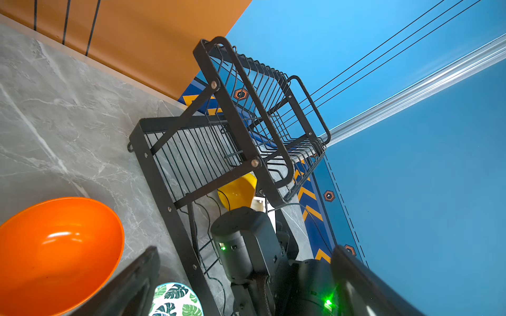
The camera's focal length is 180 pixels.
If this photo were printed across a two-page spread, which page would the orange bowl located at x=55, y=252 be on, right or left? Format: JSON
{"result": "left"}
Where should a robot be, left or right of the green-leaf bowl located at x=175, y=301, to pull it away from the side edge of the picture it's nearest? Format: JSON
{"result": "right"}
